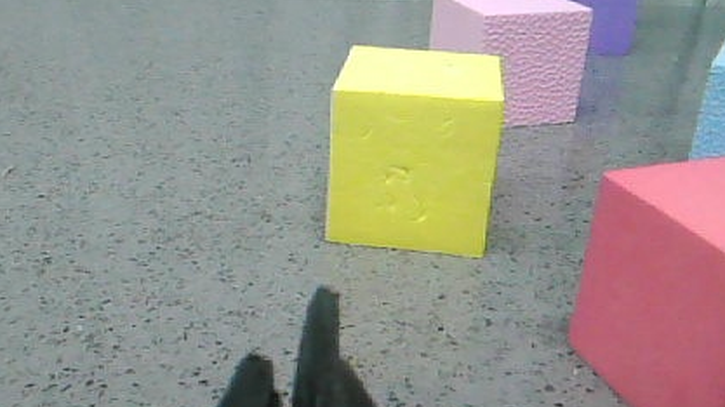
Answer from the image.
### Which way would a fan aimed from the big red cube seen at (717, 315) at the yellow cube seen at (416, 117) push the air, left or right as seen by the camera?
Left.

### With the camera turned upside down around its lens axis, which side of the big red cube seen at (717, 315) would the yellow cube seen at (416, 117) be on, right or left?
Right.

